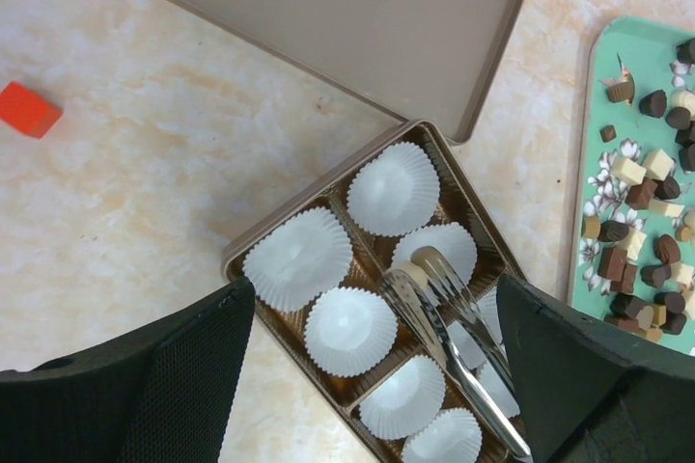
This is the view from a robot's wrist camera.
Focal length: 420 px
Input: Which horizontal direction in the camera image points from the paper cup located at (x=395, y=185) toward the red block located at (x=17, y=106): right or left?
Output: Left.
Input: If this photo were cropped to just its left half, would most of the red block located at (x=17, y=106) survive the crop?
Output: Yes.
